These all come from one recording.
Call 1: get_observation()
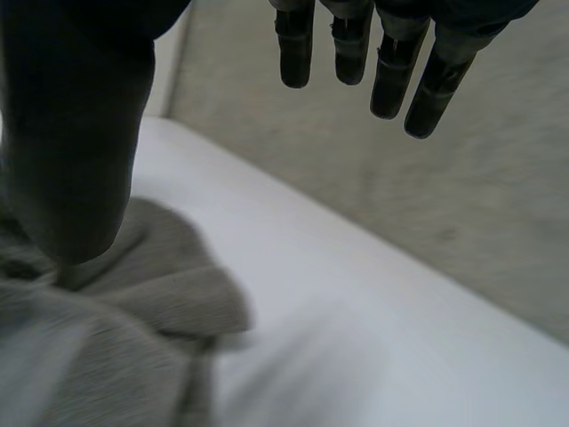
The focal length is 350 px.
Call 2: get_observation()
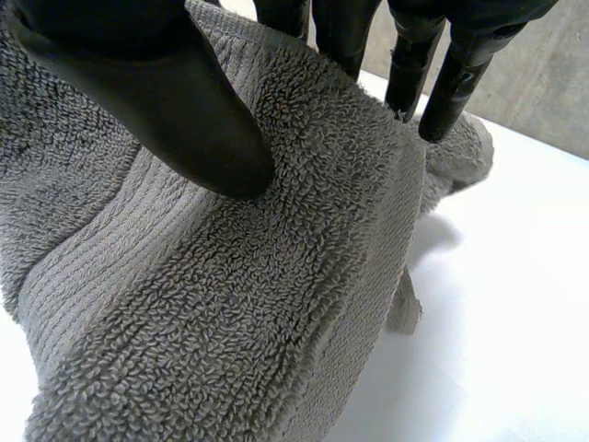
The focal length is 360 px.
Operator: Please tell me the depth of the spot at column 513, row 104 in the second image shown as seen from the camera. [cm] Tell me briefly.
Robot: About 59.9 cm.
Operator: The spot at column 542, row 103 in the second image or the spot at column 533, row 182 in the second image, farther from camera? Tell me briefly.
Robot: The spot at column 542, row 103 in the second image is further.
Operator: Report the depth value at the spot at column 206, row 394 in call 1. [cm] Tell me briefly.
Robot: 29.4 cm, roughly.
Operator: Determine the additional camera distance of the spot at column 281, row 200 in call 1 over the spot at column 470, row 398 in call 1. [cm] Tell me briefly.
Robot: Roughly 31.4 cm farther from the camera.
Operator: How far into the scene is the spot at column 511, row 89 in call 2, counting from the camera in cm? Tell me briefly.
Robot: Its depth is about 59.5 cm.
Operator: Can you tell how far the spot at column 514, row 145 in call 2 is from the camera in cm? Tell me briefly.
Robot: I'd estimate 53.6 cm.
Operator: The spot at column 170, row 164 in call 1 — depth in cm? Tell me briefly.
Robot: That's 71.8 cm.
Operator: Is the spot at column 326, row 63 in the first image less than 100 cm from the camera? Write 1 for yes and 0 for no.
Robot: 1
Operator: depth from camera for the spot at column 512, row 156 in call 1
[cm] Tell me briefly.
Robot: Roughly 56.6 cm.
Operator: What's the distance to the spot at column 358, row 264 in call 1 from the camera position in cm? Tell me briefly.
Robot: 57.9 cm.
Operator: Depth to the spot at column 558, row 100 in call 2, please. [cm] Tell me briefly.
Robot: Depth: 55.1 cm.
